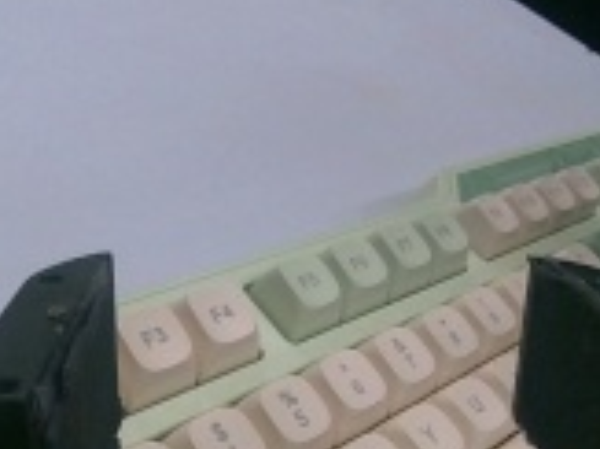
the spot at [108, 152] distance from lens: 28 centimeters
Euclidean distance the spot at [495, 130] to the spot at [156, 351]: 28 centimeters
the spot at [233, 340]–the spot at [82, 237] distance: 9 centimeters
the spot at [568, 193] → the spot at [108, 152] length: 16 centimeters
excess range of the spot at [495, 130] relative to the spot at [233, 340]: 23 centimeters
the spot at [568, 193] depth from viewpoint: 28 centimeters
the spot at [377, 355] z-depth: 19 centimeters
